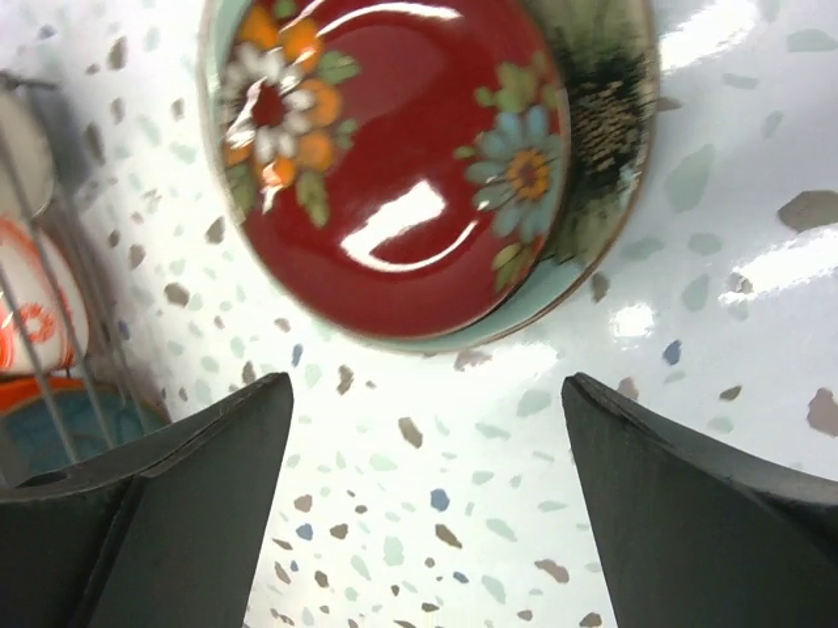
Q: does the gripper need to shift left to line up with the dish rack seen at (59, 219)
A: yes
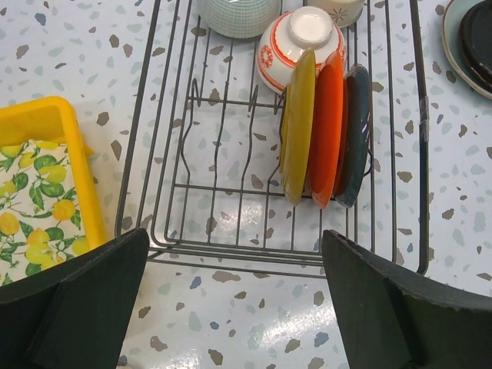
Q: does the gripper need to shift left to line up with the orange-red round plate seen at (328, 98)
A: no
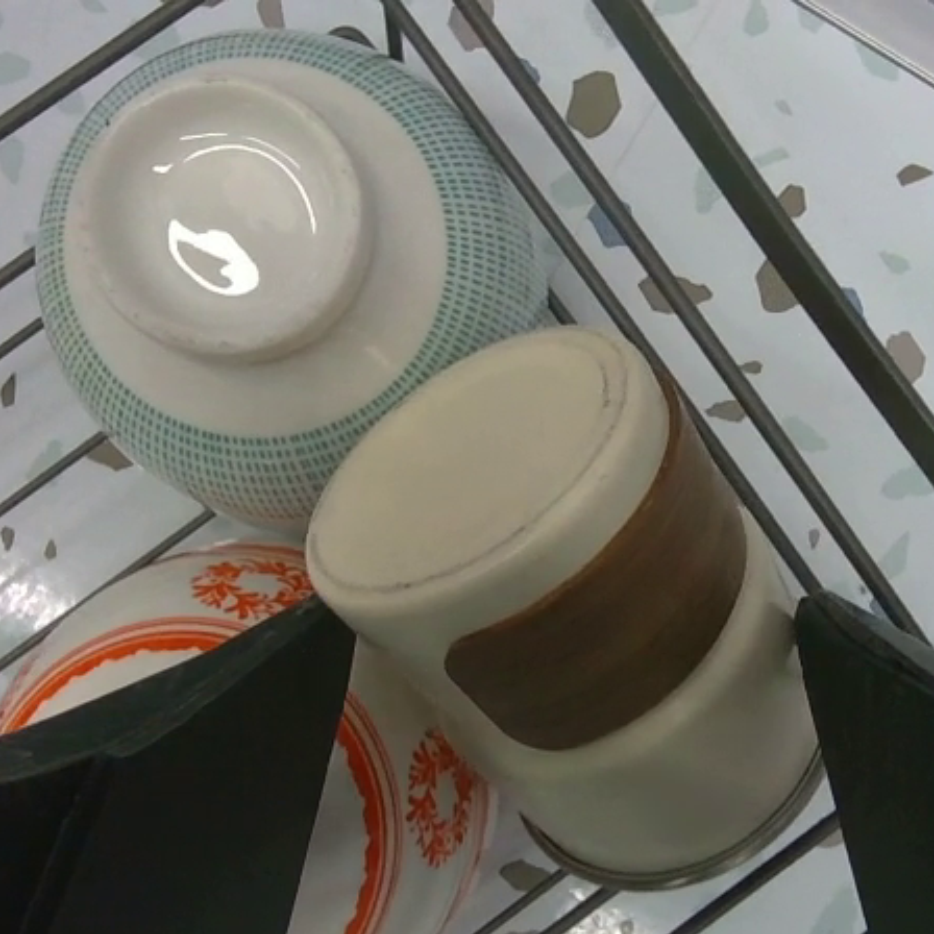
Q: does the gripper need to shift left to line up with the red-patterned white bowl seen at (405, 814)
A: yes
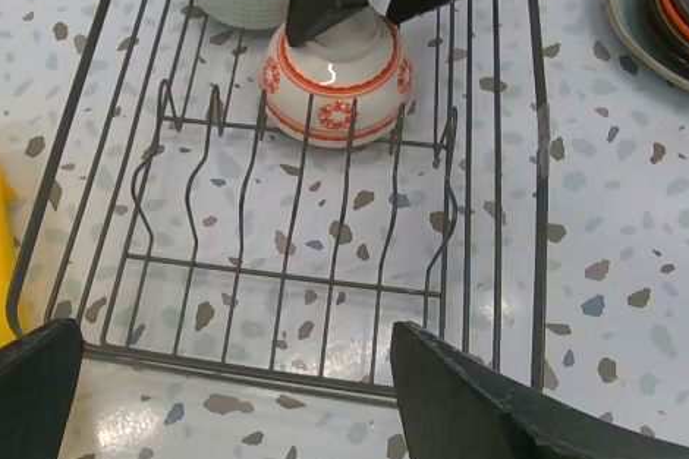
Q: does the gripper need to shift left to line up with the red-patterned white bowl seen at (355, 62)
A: no
